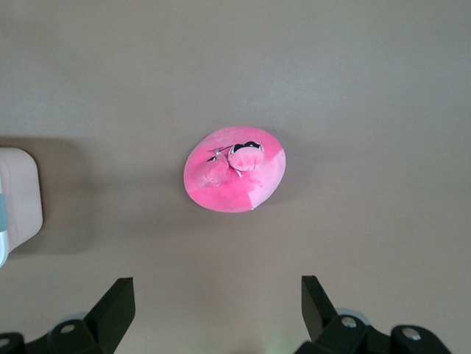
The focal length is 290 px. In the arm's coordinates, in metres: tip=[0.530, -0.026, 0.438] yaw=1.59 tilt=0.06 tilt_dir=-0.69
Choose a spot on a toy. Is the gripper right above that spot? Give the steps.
Toy: at (236, 179)
Going straight down, the gripper lands at: (236, 185)
Gap right in the picture ~ 0.001 m
Gap up in the picture ~ 0.011 m
Picture right, in the arm's axes = (cos(yaw), sin(yaw)) = (cos(1.59), sin(1.59)) = (-0.019, 1.000)
Picture up, in the arm's axes = (-sin(yaw), cos(yaw)) = (-1.000, -0.019)
Move = gap right * picture right + gap up * picture up = 0.001 * (-0.019, 1.000) + 0.011 * (-1.000, -0.019) = (-0.011, 0.001) m
Goal = tip + move = (0.530, -0.026) + (-0.011, 0.001) = (0.519, -0.025) m
Distance to move = sqrt((-0.011)**2 + 0.001**2) = 0.011 m
Lined up (within 0.02 m)? 0.011 < 0.02, so yes
